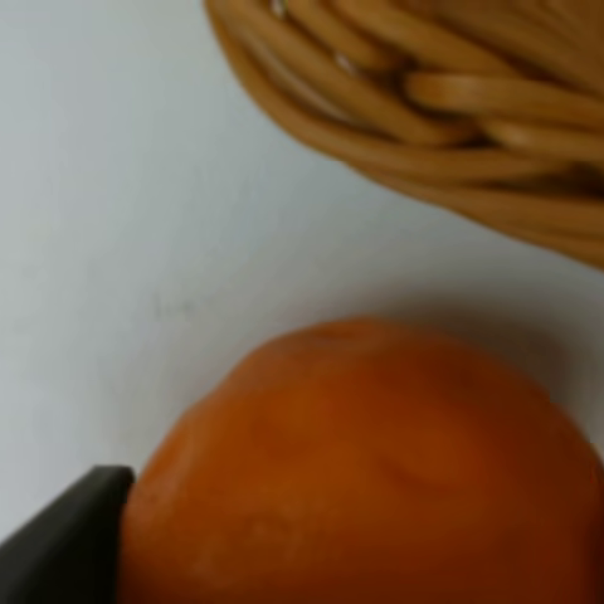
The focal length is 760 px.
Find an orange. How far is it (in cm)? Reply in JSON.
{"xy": [371, 462], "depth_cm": 8.7}
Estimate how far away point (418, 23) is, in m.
0.057
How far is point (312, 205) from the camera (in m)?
0.130
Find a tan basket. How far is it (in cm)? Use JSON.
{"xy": [515, 116], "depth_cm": 5.8}
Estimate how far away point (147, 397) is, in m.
0.135
